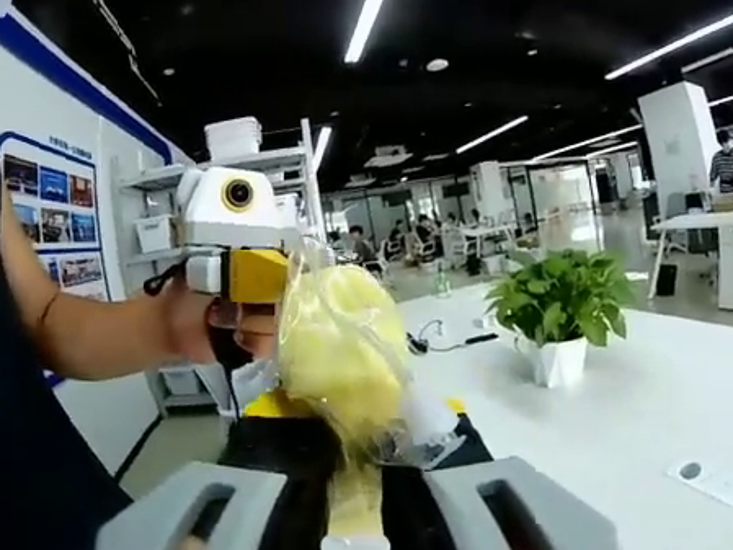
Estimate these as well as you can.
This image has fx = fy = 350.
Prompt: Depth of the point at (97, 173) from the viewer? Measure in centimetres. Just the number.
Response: 175.8

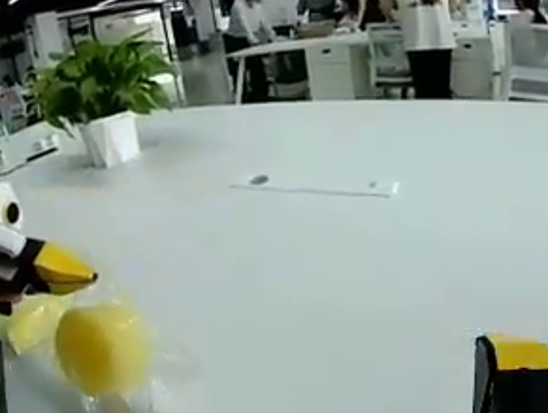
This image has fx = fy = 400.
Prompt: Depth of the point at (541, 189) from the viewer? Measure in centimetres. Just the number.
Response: 52.6

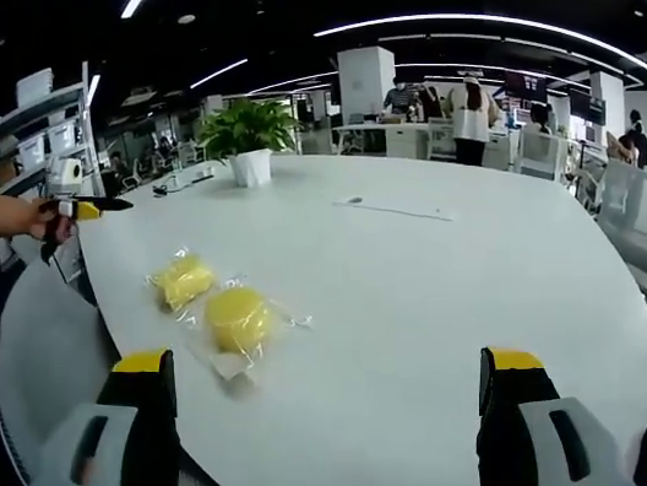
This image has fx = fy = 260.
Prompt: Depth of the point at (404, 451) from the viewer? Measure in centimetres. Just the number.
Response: 15.1

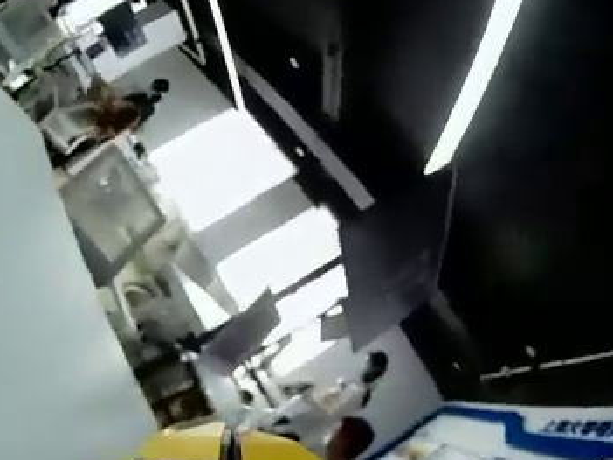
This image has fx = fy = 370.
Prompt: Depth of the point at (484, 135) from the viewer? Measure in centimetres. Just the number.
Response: 237.5

